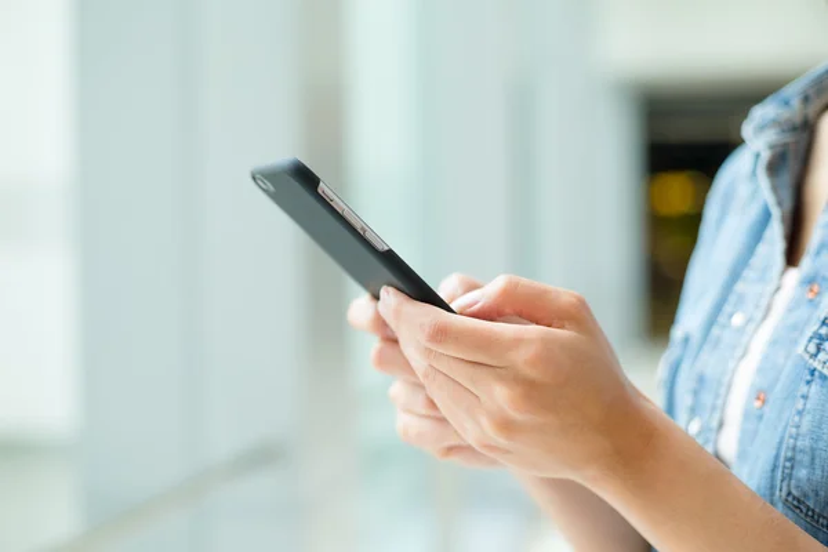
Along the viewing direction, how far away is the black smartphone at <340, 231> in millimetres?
About 672 mm.
